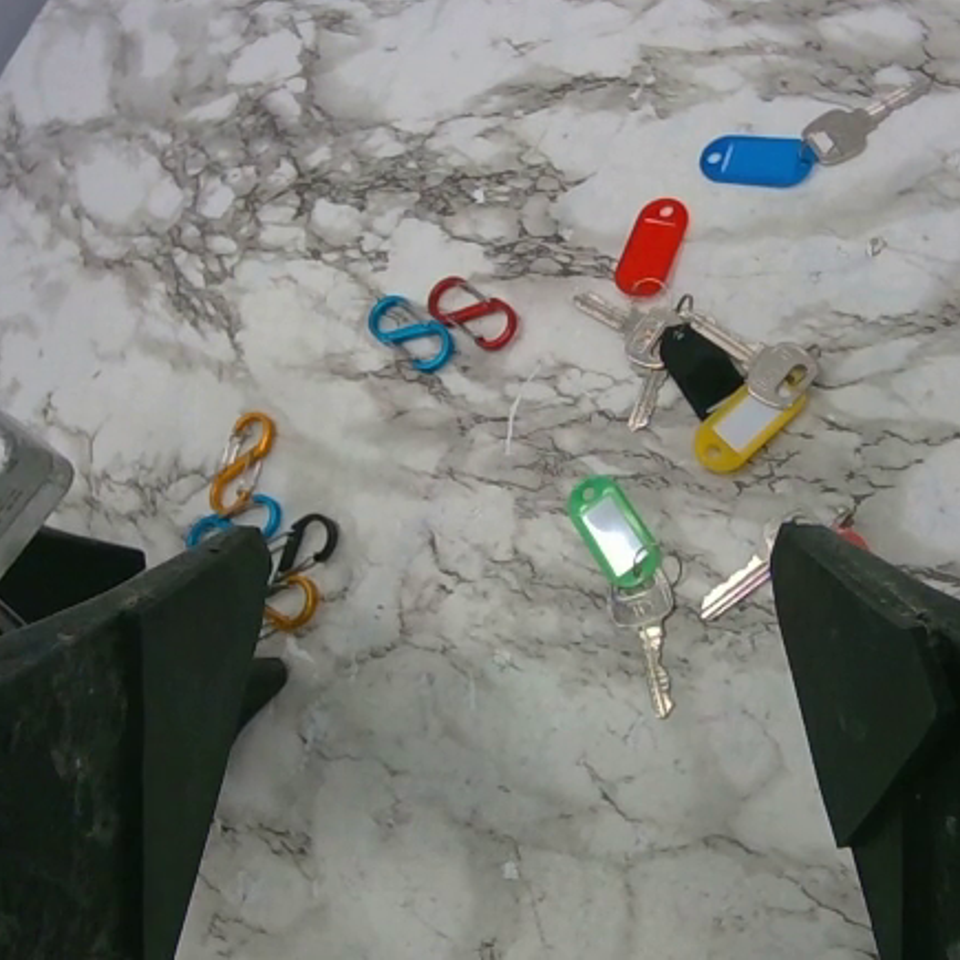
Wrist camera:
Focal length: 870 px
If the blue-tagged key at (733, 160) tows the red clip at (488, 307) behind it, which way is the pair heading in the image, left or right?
Right.
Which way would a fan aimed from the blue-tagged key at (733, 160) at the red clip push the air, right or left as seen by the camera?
Left.
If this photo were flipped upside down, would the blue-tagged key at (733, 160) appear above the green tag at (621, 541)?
No.
